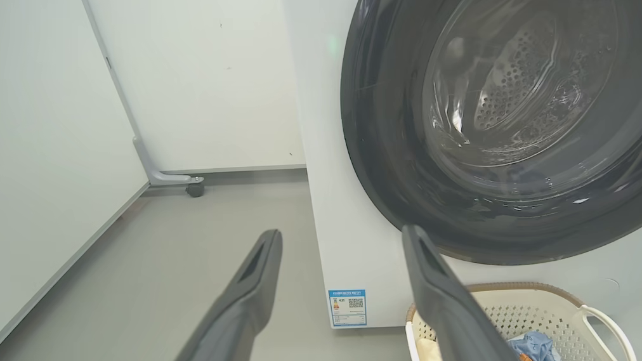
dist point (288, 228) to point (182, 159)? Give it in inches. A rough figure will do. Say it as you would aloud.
twenty inches
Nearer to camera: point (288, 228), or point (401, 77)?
point (401, 77)
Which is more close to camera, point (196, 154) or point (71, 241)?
point (71, 241)
